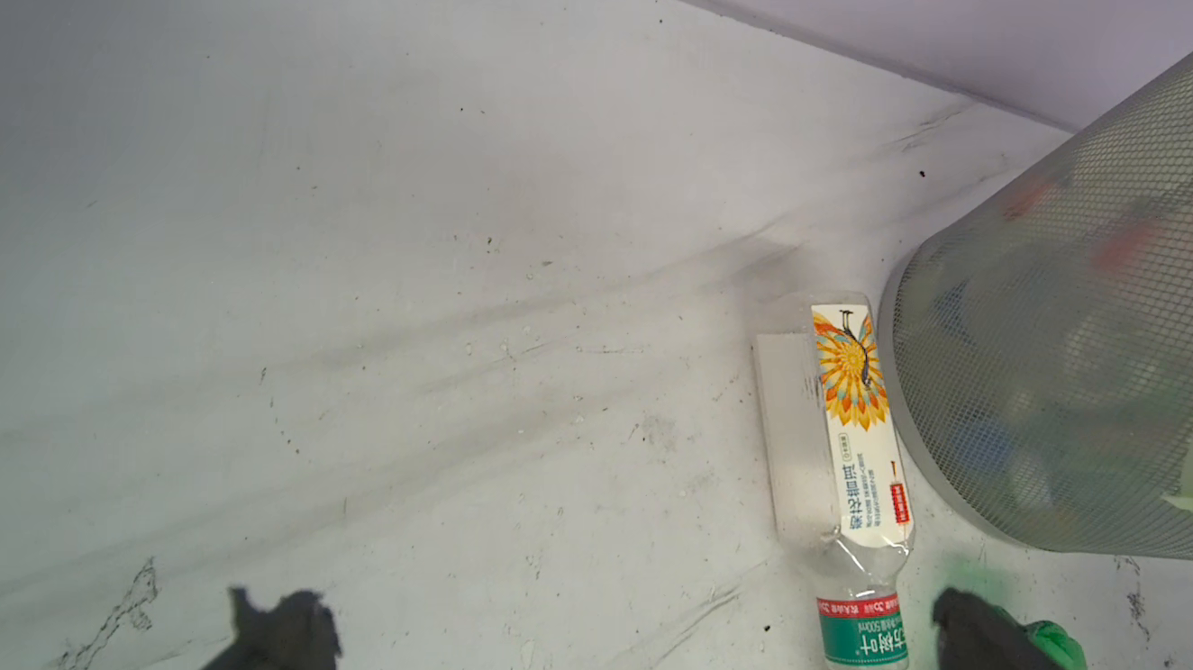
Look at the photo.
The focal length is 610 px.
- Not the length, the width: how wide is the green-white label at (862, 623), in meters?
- Something like 0.039 meters.
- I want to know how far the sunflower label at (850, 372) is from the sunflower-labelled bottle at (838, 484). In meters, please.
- approx 0.054 meters
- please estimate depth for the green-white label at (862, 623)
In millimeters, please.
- That's 297 millimeters.
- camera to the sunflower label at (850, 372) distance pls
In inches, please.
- That's 12.6 inches.
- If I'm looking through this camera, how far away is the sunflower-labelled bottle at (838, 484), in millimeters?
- It's 301 millimeters away.
